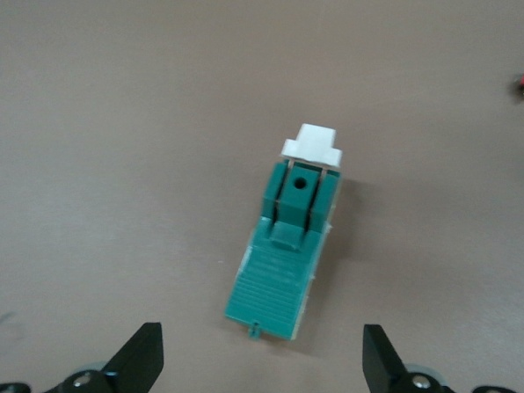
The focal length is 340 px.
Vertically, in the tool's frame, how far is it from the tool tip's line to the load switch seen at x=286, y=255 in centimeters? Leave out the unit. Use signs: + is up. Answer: 3.3
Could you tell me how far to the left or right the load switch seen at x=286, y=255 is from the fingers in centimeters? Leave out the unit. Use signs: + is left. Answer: -1.2
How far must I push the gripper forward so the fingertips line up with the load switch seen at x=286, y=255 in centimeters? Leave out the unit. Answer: 5.2
